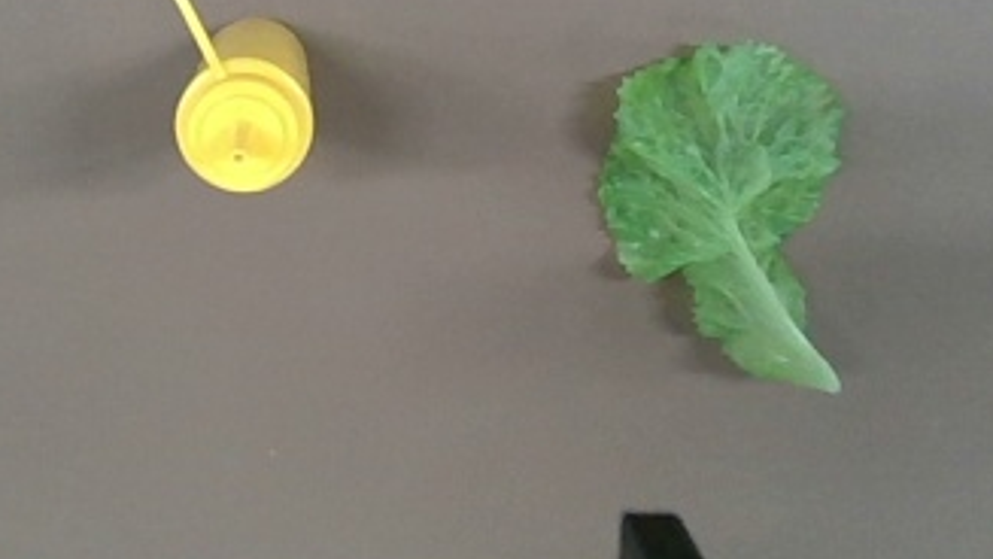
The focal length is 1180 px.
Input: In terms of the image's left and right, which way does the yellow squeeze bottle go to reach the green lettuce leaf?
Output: Right
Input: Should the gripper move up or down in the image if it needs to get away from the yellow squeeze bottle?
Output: Down
